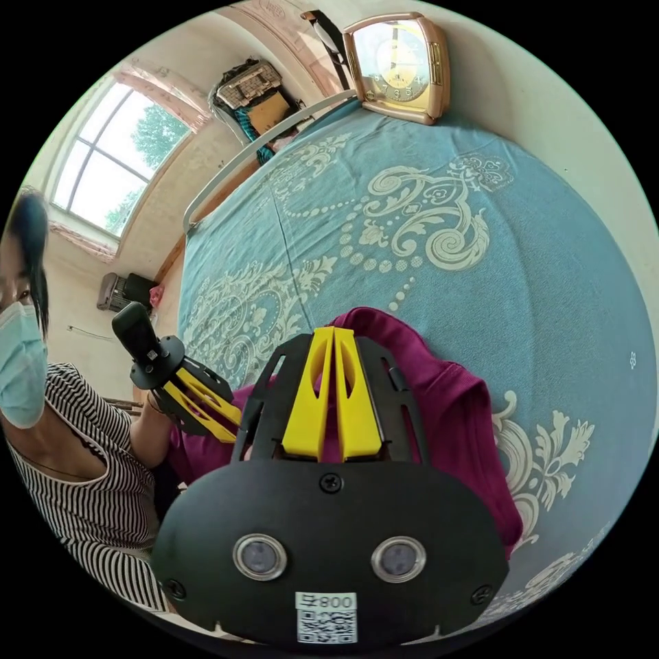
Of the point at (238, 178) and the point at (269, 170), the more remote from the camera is the point at (238, 178).
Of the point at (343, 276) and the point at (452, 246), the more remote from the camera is the point at (343, 276).
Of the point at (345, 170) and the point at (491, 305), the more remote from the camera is the point at (345, 170).
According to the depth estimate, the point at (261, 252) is 16.5 inches from the camera.
